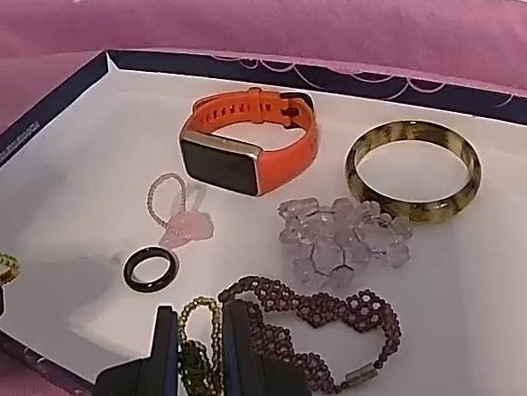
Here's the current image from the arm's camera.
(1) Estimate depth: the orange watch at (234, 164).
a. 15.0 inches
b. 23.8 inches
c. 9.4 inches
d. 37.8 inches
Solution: c
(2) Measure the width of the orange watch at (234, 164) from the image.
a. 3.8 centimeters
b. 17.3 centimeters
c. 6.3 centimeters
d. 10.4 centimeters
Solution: c
